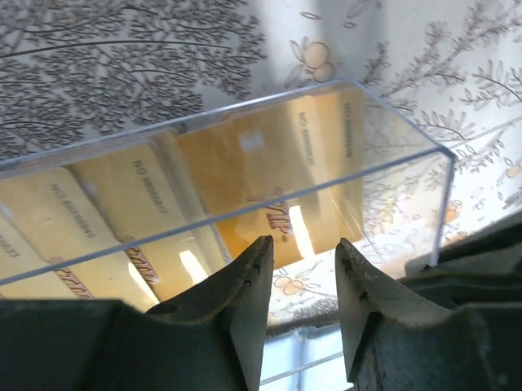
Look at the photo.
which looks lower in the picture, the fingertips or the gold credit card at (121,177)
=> the fingertips
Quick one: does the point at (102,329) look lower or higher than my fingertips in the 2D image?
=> lower
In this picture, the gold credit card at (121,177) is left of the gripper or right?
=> left
